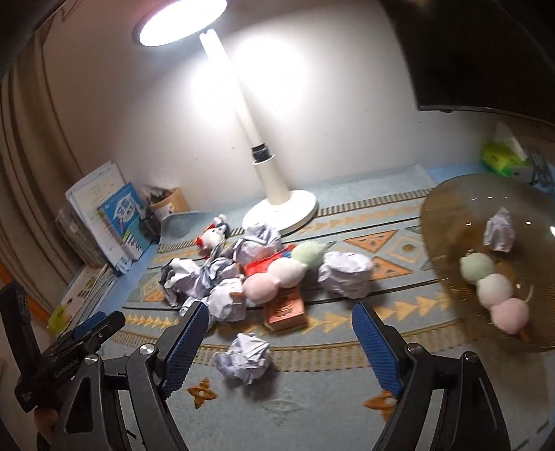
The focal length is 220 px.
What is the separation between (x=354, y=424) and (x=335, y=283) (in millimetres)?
147

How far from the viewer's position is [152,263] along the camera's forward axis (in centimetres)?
50.3

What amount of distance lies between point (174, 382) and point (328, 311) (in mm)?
199

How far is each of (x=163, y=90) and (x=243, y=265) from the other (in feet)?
1.567

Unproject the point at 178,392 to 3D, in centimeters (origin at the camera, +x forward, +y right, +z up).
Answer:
(18.7, -12.5, -20.2)

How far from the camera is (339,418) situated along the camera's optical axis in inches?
4.91

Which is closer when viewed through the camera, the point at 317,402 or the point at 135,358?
the point at 135,358

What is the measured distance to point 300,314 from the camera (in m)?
0.218

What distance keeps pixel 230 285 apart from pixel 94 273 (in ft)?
1.920

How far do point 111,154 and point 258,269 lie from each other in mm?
652

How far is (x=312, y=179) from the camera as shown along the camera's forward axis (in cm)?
49.1

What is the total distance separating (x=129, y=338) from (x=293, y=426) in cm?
33.5

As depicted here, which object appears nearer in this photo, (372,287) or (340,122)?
(372,287)

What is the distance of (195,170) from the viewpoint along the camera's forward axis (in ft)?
1.737

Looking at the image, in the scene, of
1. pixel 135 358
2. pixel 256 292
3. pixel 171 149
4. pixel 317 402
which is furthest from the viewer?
pixel 171 149

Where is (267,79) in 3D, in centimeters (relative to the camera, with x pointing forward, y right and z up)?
(38.1, -2.1, 30.7)

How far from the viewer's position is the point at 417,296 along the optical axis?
7.73 inches

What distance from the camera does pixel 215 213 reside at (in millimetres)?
574

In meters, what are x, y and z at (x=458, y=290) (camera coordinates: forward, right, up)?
(0.144, 0.171, -0.056)

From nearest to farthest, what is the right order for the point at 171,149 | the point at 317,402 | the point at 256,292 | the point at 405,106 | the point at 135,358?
the point at 135,358 < the point at 317,402 < the point at 256,292 < the point at 405,106 < the point at 171,149

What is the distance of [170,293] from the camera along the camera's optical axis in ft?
1.088

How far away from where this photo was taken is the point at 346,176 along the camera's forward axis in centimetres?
47.0

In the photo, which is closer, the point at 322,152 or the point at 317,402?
the point at 317,402
